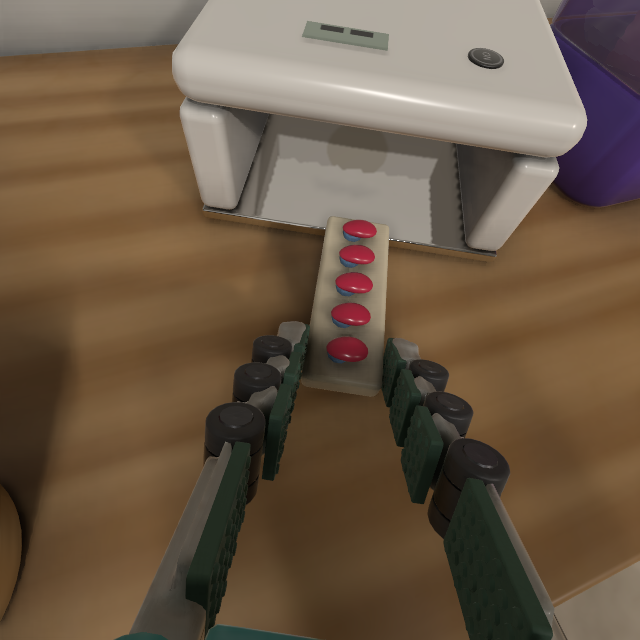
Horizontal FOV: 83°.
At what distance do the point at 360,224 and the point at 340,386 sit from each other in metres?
0.09

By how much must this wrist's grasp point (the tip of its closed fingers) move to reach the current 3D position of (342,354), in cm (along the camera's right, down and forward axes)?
(-0.1, -0.7, 0.5)

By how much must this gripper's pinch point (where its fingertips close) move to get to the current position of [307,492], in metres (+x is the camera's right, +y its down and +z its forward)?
(-0.016, 0.059, 0.019)

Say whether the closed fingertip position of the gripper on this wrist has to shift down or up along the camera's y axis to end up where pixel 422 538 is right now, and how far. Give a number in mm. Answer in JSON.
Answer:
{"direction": "down", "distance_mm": 77}

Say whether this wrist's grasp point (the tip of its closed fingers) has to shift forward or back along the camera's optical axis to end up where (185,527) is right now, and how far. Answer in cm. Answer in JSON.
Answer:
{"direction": "back", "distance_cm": 8.0}

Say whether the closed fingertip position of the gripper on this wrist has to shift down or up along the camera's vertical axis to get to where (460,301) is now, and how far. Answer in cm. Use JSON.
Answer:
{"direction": "up", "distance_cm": 3.3}

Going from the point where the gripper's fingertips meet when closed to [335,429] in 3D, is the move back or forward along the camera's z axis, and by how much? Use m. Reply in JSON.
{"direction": "forward", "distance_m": 0.034}

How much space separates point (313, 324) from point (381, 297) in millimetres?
38

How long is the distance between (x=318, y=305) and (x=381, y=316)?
0.03 meters

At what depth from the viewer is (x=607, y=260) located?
256 millimetres

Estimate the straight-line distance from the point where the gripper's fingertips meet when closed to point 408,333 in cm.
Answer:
7.9

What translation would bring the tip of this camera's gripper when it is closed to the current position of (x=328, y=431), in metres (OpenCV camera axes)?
(-0.006, 0.035, 0.033)

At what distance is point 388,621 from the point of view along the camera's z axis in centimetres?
14.6

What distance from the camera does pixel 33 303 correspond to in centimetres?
20.2

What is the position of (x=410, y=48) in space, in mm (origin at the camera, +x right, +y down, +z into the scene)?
(45, -134, 177)

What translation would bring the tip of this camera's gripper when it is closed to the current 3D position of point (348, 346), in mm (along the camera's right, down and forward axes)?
(2, -10, 6)

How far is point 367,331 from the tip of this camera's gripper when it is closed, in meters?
0.03

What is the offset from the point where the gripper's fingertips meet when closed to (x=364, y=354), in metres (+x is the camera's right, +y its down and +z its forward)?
(0.009, -0.007, 0.007)

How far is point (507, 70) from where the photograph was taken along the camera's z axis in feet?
0.57

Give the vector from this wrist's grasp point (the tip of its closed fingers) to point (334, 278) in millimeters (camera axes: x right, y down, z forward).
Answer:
(-3, -43, 34)
